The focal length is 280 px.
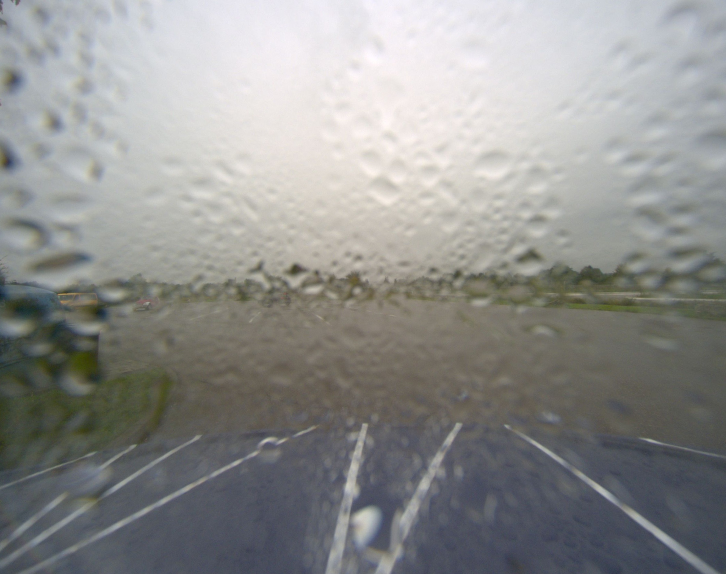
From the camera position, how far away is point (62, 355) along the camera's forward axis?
4405mm

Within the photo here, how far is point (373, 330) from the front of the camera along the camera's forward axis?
1066cm

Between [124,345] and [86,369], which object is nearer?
[86,369]

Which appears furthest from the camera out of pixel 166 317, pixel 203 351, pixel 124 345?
pixel 166 317

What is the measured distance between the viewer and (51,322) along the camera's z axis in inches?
201

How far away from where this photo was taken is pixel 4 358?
453 cm

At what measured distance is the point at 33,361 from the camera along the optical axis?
4798 mm

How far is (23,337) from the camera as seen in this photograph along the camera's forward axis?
15.5 feet

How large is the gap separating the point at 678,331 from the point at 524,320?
170 inches

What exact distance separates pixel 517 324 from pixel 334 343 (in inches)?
277

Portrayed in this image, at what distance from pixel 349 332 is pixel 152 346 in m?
6.29

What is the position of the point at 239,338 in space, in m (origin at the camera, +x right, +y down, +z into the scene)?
(-4.36, 1.80, 9.88)

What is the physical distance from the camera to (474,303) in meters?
21.2

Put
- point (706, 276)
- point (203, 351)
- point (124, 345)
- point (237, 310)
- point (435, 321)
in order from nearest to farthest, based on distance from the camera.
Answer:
point (203, 351) → point (124, 345) → point (435, 321) → point (237, 310) → point (706, 276)

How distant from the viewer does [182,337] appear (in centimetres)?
1058

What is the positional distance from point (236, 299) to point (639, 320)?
5051 cm

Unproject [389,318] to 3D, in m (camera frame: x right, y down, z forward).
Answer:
(1.40, 1.63, 14.43)

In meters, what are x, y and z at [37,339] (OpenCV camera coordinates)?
(-5.36, 0.85, 4.64)

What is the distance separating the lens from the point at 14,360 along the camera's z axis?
15.0 ft

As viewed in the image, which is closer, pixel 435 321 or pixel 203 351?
pixel 203 351

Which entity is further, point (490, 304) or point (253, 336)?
point (490, 304)

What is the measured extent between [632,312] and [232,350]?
15.6 metres

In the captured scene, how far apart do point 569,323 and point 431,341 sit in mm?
5938
